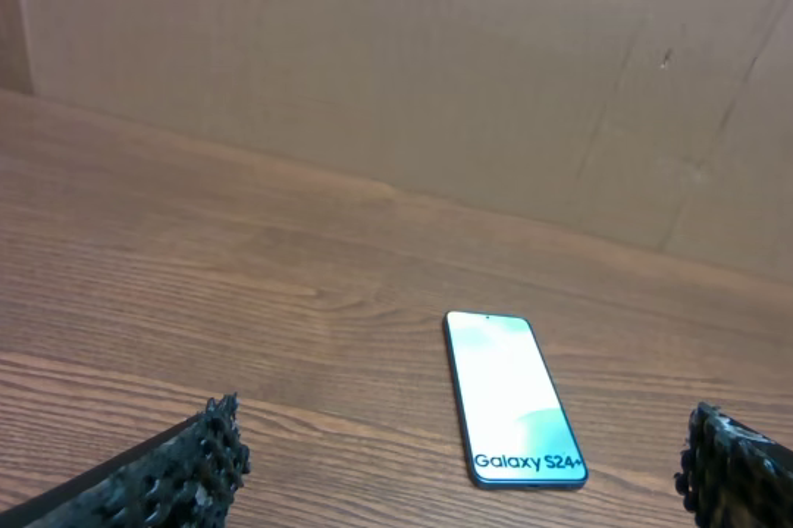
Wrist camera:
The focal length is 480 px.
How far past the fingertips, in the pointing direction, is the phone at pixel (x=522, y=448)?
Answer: The fingertips would draw level with the phone at pixel (x=522, y=448) after a forward move of 14.6 centimetres.
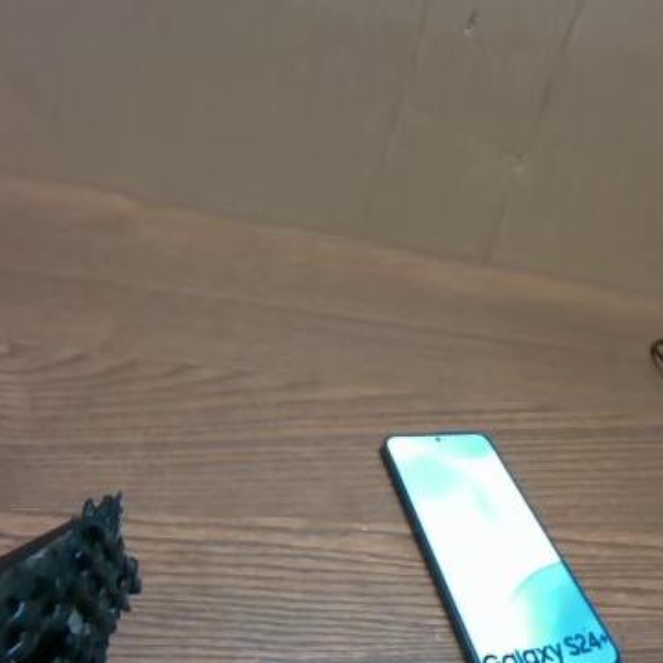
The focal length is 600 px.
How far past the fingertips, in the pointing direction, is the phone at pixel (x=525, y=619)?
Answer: The fingertips would draw level with the phone at pixel (x=525, y=619) after a forward move of 12.5 centimetres.
